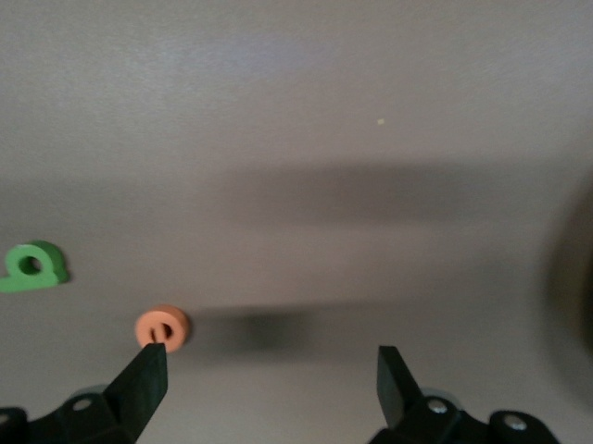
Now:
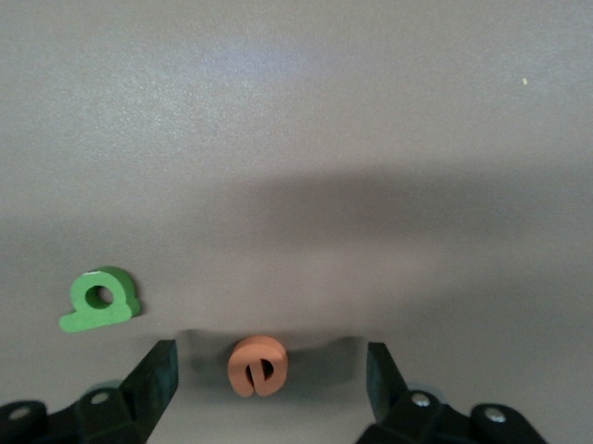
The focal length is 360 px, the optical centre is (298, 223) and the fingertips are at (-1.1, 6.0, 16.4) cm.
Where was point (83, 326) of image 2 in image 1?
[16, 288]
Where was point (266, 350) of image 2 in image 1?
[166, 316]
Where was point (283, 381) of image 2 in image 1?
[179, 341]
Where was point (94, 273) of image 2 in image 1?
[26, 246]
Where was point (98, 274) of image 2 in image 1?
[30, 247]
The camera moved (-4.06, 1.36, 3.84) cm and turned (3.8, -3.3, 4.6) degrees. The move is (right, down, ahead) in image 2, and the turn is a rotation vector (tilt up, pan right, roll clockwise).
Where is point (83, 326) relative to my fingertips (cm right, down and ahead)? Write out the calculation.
Same point in image 1: (16, 288)
Lens distortion: small
Corrected for the turn = (16, 288) rotated by (-3.8, 3.3, -4.6) degrees = (51, 331)
Parallax in x = 51 - 83 = -32 px
Pixels from centre = 51 - 298 = -247 px
Depth = (focal length × move right - pixels from centre × move ahead) / parallax = (360 × (-4.06) - (-247) × 3.84) / (-32) = (-1461.6 - (-948.48)) / (-32) = -513.12 / (-32) = 16.0 cm
Right of the camera = (x - centre x) × depth / focal length = (83 - 298) × 16.0 / 360 = -9.6 cm
Down from the camera = (y - centre y) × depth / focal length = (326 - 223) × 16.0 / 360 = 4.6 cm
Offset = (right, down, depth) - fingertips = (-9.6, 4.6, 16.0) - (-1.1, 6.0, 16.4) = (-8.5, -1.4, -0.4) cm
Would closing now pinch that exact spot? no
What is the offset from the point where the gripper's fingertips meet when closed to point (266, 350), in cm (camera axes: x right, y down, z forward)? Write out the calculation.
Same point in image 1: (166, 316)
Lens distortion: small
Corrected for the turn = (166, 316) rotated by (-3.8, 3.3, -4.6) degrees = (195, 349)
Parallax in x = 195 - 266 = -71 px
Pixels from centre = 195 - 298 = -103 px
Depth = (focal length × move right - pixels from centre × move ahead) / parallax = (360 × (-4.06) - (-103) × 3.84) / (-71) = (-1461.6 - (-395.52)) / (-71) = -1066.08 / (-71) = 15.0 cm
Right of the camera = (x - centre x) × depth / focal length = (266 - 298) × 15.0 / 360 = -1.3 cm
Down from the camera = (y - centre y) × depth / focal length = (350 - 223) × 15.0 / 360 = 5.3 cm
Offset = (right, down, depth) - fingertips = (-1.3, 5.3, 15.0) - (-1.1, 6.0, 16.4) = (-0.2, -0.7, -1.4) cm
Would closing now pinch that exact spot? yes
